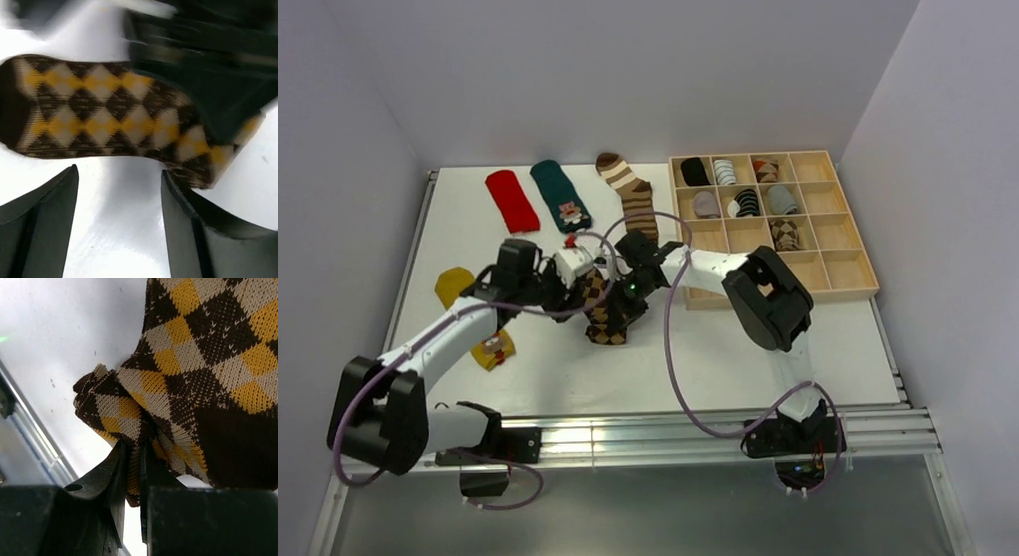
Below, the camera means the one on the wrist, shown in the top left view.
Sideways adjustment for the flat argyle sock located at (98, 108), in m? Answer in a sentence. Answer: The side-to-side move that centers the gripper on the flat argyle sock located at (98, 108) is 0.023 meters left.
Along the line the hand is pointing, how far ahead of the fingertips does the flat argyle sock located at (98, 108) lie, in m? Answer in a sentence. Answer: Along the tool axis, the flat argyle sock located at (98, 108) sits beyond the tool tip by 0.088 meters.
